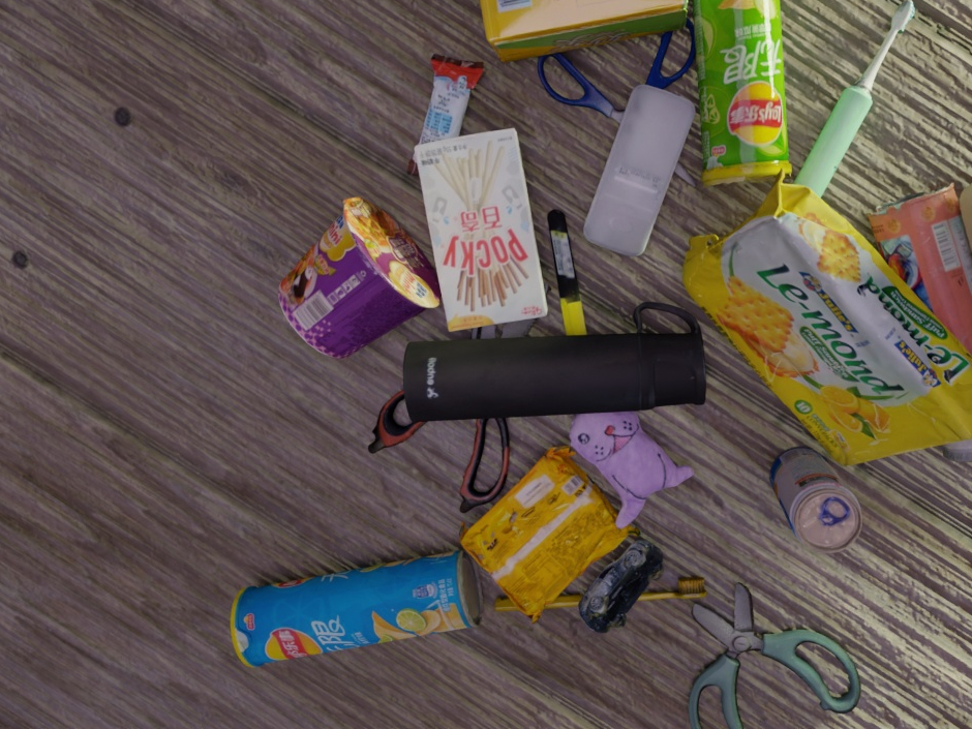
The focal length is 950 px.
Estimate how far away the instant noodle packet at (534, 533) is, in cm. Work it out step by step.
Edge pixels: (492, 579), (596, 485)
True size parallel to the image plane ≈ 12.3 cm
Size in pixels = sqrt((596 - 492)^2 + (579 - 485)^2) = 140 px
Distance from the camera = focal length * true size / size in pixels = 950 * 12.3 / 140 = 83.5 cm
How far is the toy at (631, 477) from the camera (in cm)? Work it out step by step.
Edge pixels: (575, 415), (644, 505)
True size parallel to the image plane ≈ 9.7 cm
Size in pixels = sqrt((644 - 575)^2 + (505 - 415)^2) = 113 px
Distance from the camera = focal length * true size / size in pixels = 950 * 9.7 / 113 = 81.5 cm
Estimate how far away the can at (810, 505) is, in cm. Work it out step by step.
Edge pixels: (778, 455), (848, 545)
True size parallel to the image plane ≈ 9.1 cm
Size in pixels = sqrt((848 - 778)^2 + (545 - 455)^2) = 114 px
Distance from the camera = focal length * true size / size in pixels = 950 * 9.1 / 114 = 75.8 cm
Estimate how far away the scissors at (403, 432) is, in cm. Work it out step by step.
Edge pixels: (496, 322), (462, 512)
True size parallel to the image plane ≈ 16.9 cm
Size in pixels = sqrt((496 - 462)^2 + (512 - 322)^2) = 193 px
Distance from the camera = focal length * true size / size in pixels = 950 * 16.9 / 193 = 83.2 cm
